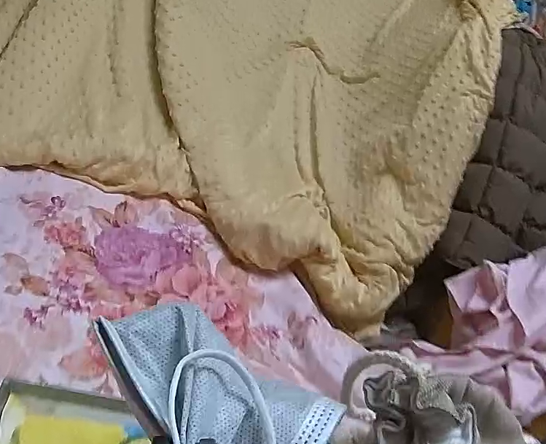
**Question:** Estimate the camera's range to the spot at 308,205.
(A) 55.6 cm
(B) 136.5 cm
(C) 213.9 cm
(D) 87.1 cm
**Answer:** (D) 87.1 cm

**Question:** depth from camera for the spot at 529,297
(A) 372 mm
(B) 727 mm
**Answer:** (B) 727 mm

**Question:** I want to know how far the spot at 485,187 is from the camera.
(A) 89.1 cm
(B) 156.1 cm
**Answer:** (A) 89.1 cm

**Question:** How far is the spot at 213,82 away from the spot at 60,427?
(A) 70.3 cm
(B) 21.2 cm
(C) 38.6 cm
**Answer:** (A) 70.3 cm

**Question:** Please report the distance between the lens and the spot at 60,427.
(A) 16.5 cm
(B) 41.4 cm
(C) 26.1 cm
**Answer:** (B) 41.4 cm

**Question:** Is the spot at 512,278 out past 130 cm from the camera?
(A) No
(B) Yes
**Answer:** (A) No

